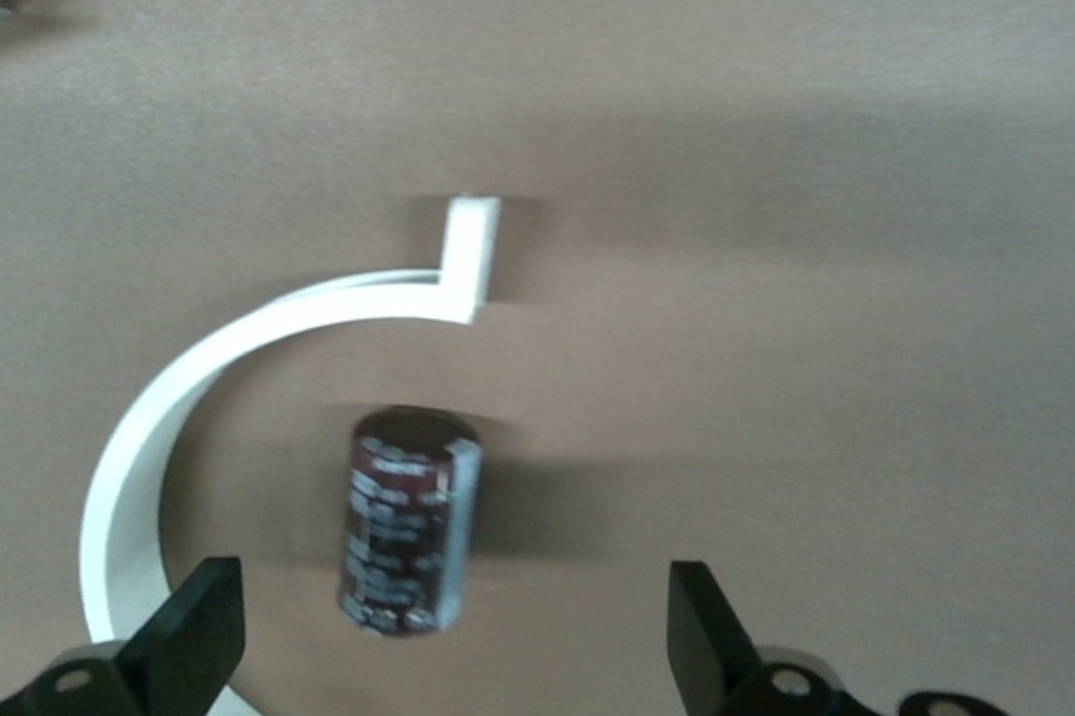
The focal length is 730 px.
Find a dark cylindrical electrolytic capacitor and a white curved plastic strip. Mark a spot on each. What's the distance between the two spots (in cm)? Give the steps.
Dark cylindrical electrolytic capacitor: at (405, 521), depth ~ 15.8 cm
White curved plastic strip: at (140, 431), depth ~ 16.0 cm
Offset in the image plane ~ 6.3 cm
Depth offset = 16.0 - 15.8 = 0.2 cm
Straight-line distance = sqrt(offset in the image plane**2 + depth offset**2) = sqrt(6.3**2 + 0.2**2) = 6.3 cm
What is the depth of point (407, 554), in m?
0.16
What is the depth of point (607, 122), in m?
0.16
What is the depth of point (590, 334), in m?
0.17
